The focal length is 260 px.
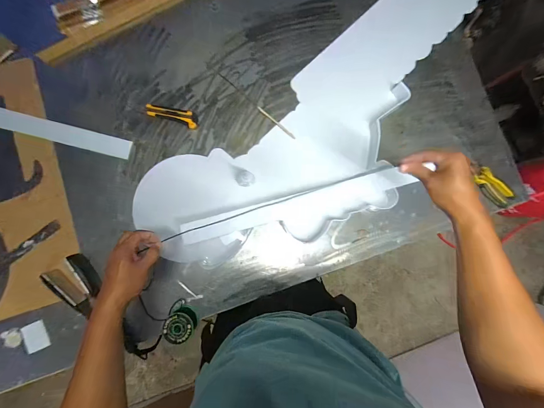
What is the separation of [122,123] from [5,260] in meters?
0.441

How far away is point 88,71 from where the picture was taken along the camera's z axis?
0.726m

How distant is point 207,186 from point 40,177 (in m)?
0.423

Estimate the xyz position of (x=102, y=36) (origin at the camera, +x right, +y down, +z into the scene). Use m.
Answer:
(-0.471, -0.465, 0.718)

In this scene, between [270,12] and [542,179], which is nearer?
[270,12]

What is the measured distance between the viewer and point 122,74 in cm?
70.9

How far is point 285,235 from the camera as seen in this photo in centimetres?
69.7

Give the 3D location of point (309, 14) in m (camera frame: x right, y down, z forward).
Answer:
(0.114, -0.575, 0.781)

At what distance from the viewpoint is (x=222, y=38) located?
73.4 cm

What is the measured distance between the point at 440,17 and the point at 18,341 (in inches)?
56.56

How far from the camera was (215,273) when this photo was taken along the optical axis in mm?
679

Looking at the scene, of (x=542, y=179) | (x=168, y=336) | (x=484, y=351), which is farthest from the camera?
(x=542, y=179)

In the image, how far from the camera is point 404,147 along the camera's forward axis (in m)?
0.752

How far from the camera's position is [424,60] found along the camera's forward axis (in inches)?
30.91

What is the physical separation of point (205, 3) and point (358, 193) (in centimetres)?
68.9

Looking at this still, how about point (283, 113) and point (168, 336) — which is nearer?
point (168, 336)

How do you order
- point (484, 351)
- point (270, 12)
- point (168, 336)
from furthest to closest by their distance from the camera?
point (270, 12), point (168, 336), point (484, 351)

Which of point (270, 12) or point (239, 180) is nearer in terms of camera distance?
point (239, 180)

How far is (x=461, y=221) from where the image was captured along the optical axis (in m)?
0.383

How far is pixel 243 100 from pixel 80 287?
0.627 meters

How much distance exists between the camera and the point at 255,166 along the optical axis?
28.73 inches

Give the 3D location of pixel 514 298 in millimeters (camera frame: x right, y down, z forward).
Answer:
(309, 120, 329)

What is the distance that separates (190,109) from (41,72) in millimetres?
410
